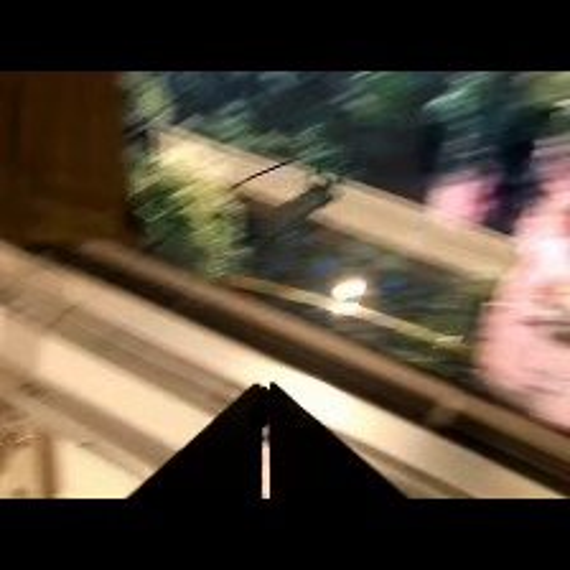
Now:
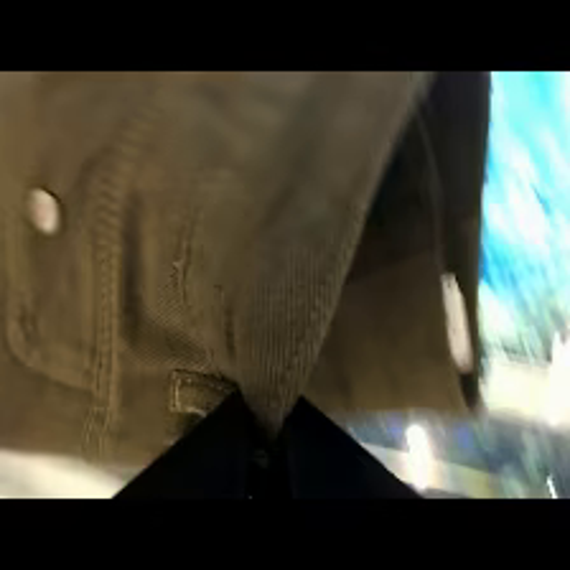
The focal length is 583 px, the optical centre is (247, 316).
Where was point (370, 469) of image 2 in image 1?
on the gripper
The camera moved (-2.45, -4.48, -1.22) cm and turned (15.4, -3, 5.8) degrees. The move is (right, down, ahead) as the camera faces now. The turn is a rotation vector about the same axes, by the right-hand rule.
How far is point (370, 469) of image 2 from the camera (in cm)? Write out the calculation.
Match in image 1: it moves with the camera, so can't triangulate
Estimated depth ≈ 12.8 cm
